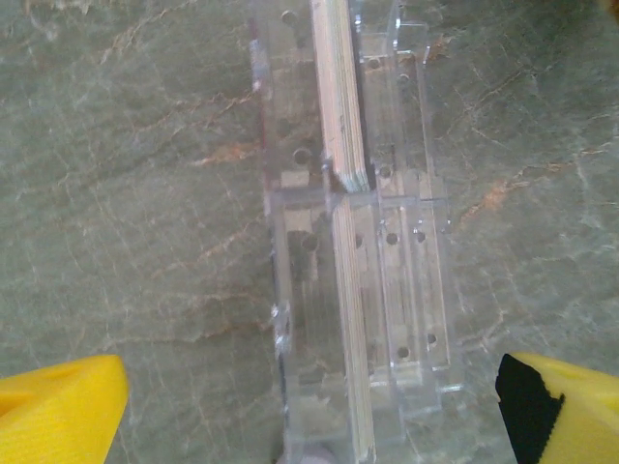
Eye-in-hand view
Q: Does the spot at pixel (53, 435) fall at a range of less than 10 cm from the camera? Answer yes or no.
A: yes
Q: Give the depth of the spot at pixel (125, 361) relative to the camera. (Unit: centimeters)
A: 21.4 cm
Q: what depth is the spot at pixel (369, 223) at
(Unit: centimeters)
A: 23.1 cm
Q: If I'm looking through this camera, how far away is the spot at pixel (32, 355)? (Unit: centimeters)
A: 21.0 cm
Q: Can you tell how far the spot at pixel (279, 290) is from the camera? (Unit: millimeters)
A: 223 mm
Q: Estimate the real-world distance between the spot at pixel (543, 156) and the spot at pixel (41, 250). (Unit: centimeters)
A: 31.0 cm
